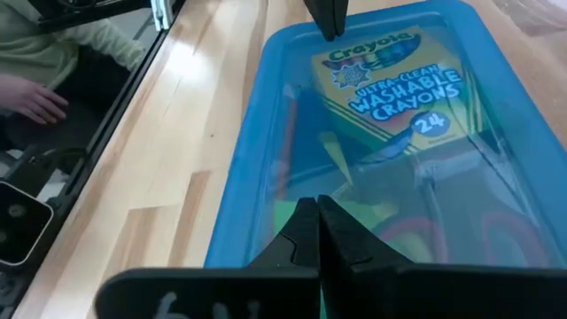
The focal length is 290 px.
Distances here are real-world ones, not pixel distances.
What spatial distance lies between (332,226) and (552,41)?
21.0 cm

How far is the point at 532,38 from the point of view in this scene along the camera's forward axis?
188mm

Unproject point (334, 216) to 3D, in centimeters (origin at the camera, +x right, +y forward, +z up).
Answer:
(1.4, 8.6, -1.6)

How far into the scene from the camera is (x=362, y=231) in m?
0.076

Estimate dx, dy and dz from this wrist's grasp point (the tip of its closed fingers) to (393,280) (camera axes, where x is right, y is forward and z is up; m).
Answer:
(0.005, -0.067, 0.001)

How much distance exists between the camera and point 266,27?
0.257 m

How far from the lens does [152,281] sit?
35 mm

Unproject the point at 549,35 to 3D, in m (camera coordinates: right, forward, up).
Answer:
(0.171, 0.186, 0.082)

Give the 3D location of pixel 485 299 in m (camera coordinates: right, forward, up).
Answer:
(0.025, 0.036, -0.017)

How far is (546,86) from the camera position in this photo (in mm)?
165

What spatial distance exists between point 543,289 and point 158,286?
4.7 centimetres

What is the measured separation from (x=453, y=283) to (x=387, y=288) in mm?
12

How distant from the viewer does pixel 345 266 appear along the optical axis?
0.213 ft

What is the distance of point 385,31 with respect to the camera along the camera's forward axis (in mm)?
192

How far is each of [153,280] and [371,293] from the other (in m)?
0.036

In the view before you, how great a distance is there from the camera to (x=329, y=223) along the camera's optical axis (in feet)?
0.267

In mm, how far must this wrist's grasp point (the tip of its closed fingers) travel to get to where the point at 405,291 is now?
70

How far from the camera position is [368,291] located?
53 mm
